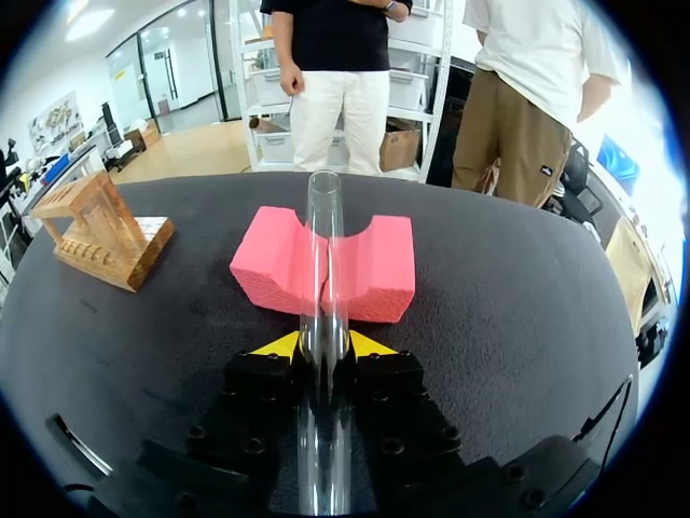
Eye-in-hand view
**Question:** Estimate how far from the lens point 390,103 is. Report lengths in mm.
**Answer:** 1044 millimeters.

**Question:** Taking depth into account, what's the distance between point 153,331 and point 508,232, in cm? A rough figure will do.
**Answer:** 29 centimeters.

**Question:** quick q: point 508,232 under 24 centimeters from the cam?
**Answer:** Yes.

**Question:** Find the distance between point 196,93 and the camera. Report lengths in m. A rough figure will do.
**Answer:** 2.83 meters.

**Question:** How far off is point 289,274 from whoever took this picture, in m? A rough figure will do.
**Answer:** 0.10 meters.

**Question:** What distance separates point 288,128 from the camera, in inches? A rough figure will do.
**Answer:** 51 inches.

